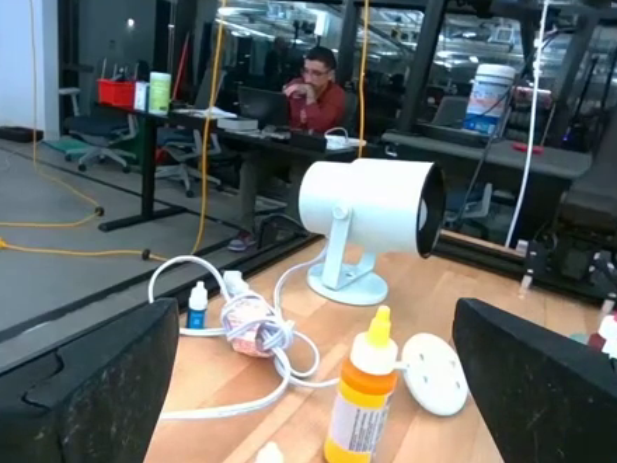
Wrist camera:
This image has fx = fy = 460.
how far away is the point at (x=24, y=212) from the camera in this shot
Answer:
2.92 m
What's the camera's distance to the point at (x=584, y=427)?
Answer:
0.07 m
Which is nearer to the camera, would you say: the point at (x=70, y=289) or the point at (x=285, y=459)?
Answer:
the point at (x=285, y=459)
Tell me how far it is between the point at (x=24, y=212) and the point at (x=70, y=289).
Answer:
1.17 m
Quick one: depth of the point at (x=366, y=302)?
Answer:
0.55 m
